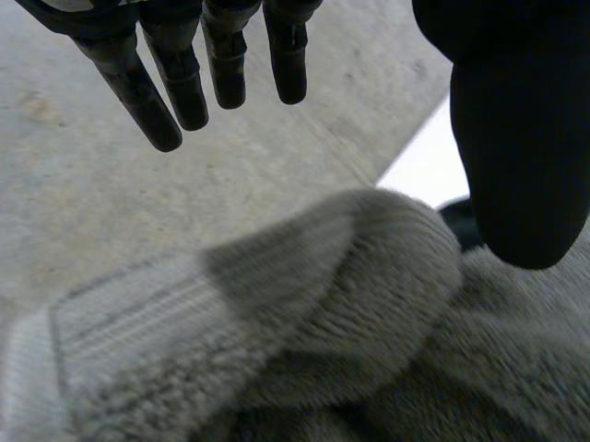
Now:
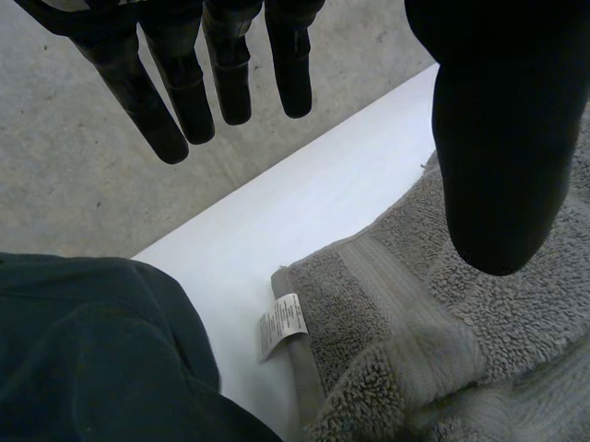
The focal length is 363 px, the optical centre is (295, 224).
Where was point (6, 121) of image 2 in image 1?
[144, 183]
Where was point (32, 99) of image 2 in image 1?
[161, 154]
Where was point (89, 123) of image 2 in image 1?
[216, 162]
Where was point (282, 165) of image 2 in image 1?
[414, 146]
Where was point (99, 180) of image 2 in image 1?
[239, 218]
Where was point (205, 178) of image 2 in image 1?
[337, 185]
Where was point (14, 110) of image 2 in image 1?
[148, 170]
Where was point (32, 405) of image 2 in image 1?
out of view
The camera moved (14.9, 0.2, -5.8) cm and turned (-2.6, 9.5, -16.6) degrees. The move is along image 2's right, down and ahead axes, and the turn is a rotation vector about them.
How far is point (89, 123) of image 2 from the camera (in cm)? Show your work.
Same point in image 1: (216, 162)
Lens distortion: small
Without the rotation = (216, 162) rotated by (2.6, -9.5, 16.6) degrees = (175, 111)
Parallax in x = 175 - 89 = 86 px
Pixels from centre = 175 - 295 = -120 px
Depth = (focal length * move right - pixels from centre * move ahead) / parallax = (363 * 14.9 - (-120) * (-5.8)) / 86 = (5408.7 - 696) / 86 = 4712.7 / 86 = 54.8 cm
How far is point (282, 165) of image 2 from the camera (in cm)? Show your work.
Same point in image 1: (414, 146)
Lens distortion: small
Without the rotation = (414, 146) rotated by (2.6, -9.5, 16.6) degrees = (370, 160)
Parallax in x = 370 - 282 = 88 px
Pixels from centre = 370 - 295 = 75 px
Depth = (focal length * move right - pixels from centre * move ahead) / parallax = (363 * 14.9 - 75 * (-5.8)) / 88 = (5408.7 - (-435)) / 88 = 5843.7 / 88 = 66.4 cm
